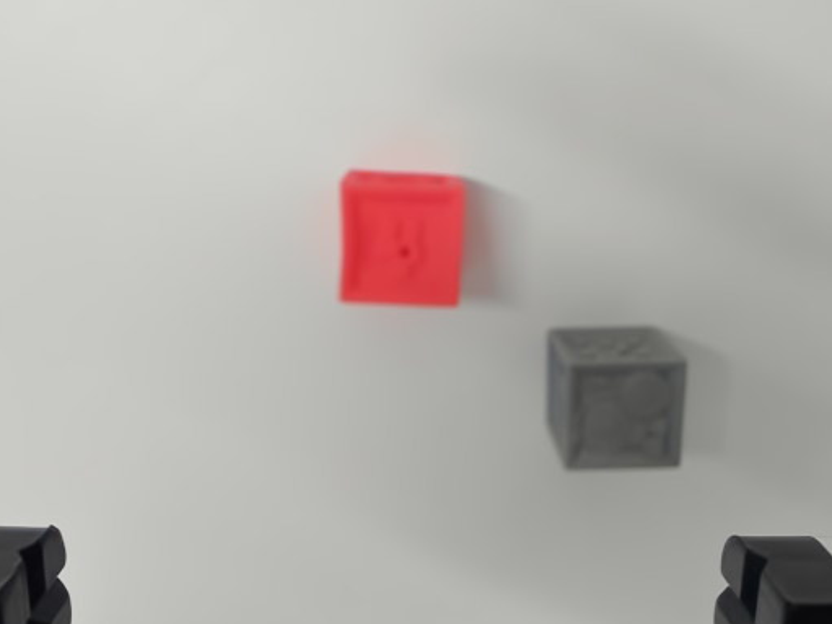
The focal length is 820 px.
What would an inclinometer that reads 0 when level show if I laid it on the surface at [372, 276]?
~11°
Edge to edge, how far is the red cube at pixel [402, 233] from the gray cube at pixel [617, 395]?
~2.2 in
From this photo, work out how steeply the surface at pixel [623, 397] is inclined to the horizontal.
~5°
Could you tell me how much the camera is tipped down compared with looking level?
~76°
